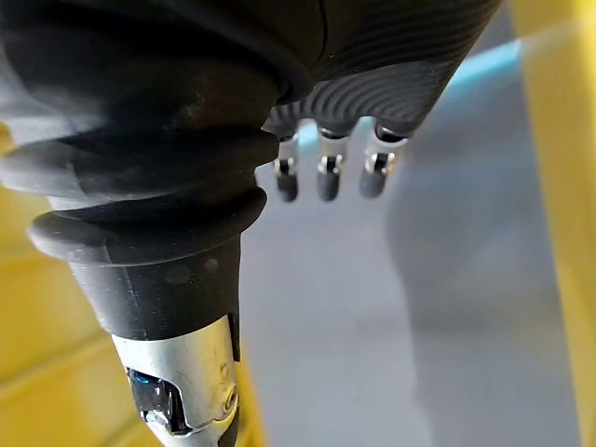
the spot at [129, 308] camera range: 7 cm
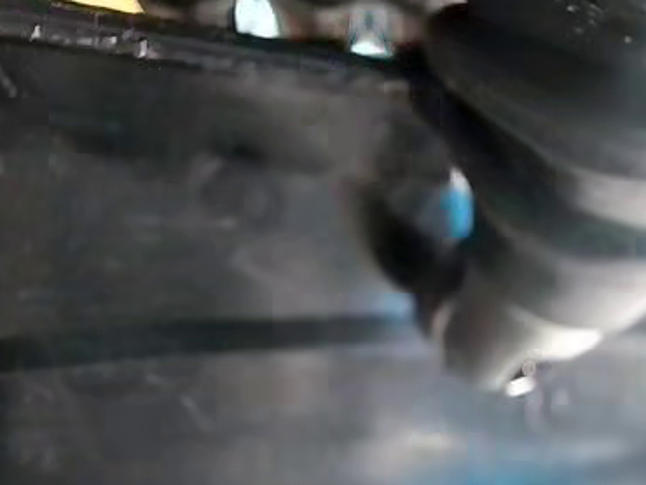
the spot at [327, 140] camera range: 9 cm
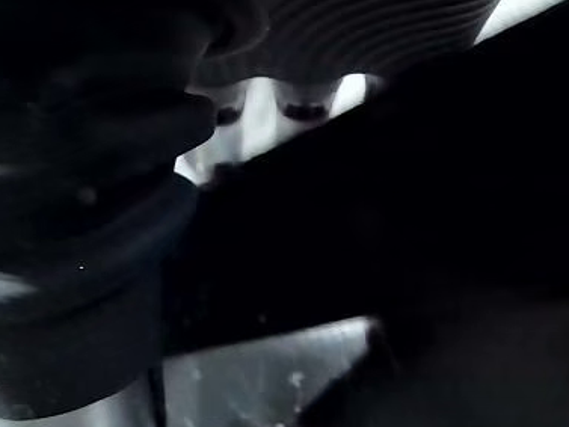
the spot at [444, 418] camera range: 9 cm
